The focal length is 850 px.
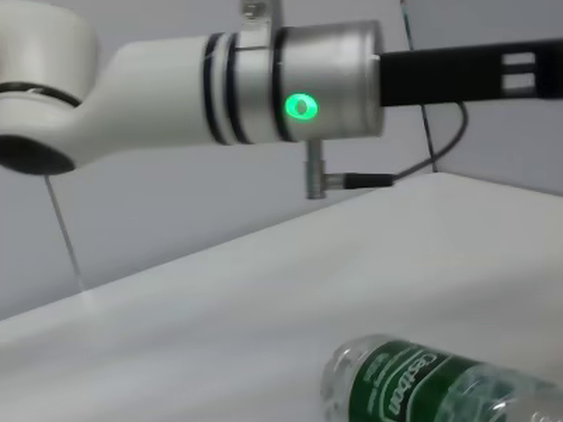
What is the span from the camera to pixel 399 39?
0.914 metres

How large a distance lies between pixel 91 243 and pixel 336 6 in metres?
0.347

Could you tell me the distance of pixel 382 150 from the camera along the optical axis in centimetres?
93.3

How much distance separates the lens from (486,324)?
0.563m

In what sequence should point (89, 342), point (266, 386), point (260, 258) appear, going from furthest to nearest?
point (260, 258)
point (89, 342)
point (266, 386)

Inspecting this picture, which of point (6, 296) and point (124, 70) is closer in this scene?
point (124, 70)

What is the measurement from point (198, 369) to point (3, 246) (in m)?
0.309

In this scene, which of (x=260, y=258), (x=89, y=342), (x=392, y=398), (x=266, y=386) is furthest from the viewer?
(x=260, y=258)

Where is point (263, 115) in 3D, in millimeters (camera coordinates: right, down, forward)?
(-9, -47, 416)

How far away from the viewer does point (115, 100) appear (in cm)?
42.7

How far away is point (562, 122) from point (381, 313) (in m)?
0.250

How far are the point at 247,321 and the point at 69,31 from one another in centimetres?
28.5

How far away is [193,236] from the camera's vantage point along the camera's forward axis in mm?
878

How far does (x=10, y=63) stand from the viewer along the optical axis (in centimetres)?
44.5

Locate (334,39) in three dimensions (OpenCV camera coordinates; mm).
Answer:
(25, -81, 408)

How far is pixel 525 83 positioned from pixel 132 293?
49.1cm

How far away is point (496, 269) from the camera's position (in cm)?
64.8

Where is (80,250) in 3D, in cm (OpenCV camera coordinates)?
(-20.1, 3.9, 84.1)

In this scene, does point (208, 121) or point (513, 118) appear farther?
point (513, 118)

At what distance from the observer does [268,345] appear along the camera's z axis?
24.07 inches

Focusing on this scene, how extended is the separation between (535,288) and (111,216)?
0.426m

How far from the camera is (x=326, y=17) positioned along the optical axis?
88.1 cm

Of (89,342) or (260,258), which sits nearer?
(89,342)
